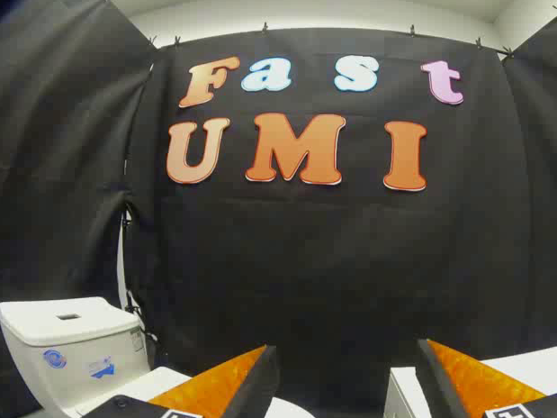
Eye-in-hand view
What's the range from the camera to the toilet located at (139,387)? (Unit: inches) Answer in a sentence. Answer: From the viewpoint of this photo, the toilet located at (139,387) is 20.3 inches away.
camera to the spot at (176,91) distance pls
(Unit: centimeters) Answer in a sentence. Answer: From where the picture was taken, the spot at (176,91) is about 144.1 centimeters away.
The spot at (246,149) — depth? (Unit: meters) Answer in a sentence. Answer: The spot at (246,149) has a depth from the camera of 1.254 meters.
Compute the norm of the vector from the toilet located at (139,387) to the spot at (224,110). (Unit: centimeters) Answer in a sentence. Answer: As the crow flies, the toilet located at (139,387) to the spot at (224,110) is 127.9 centimeters.
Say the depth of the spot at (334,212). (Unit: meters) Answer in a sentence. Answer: From the lens, the spot at (334,212) is about 1.106 meters away.
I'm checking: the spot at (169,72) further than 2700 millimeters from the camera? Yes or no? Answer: No.
